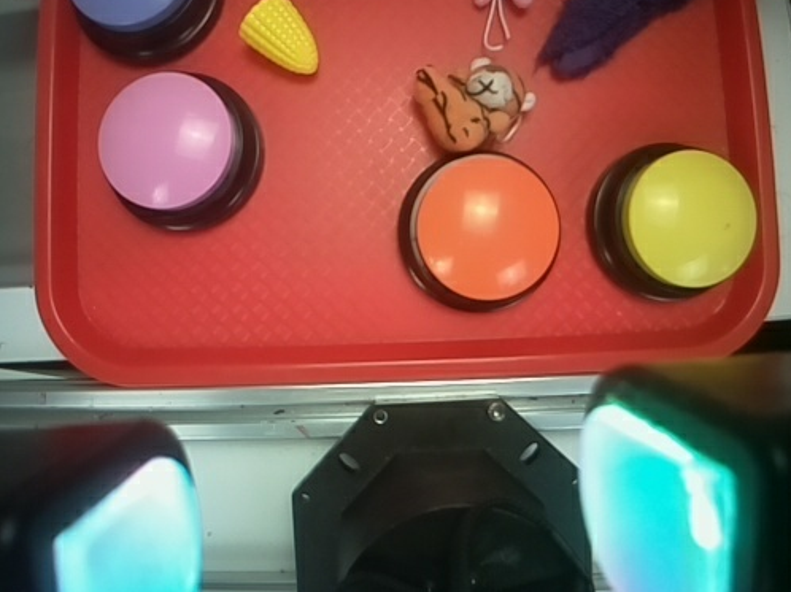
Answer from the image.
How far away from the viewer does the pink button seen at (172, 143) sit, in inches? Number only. 9.9
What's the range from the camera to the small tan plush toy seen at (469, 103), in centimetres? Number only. 26.5
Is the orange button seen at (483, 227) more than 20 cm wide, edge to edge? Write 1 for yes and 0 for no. 0
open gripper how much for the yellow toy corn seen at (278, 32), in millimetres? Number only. 29
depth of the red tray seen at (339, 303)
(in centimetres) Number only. 28.6
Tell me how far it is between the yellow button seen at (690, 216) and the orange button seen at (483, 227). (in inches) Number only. 4.1
